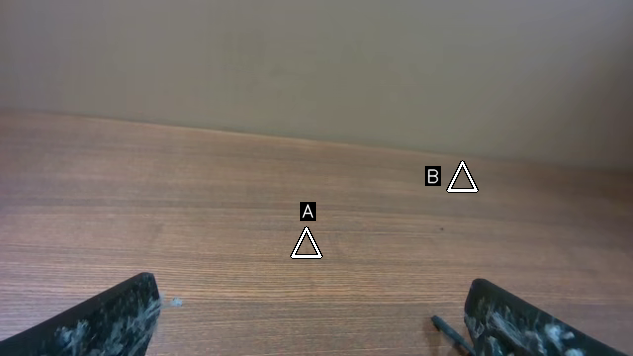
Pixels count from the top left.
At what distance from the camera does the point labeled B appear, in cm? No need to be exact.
60 cm
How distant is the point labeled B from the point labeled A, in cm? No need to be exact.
38 cm
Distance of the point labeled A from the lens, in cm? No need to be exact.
37 cm
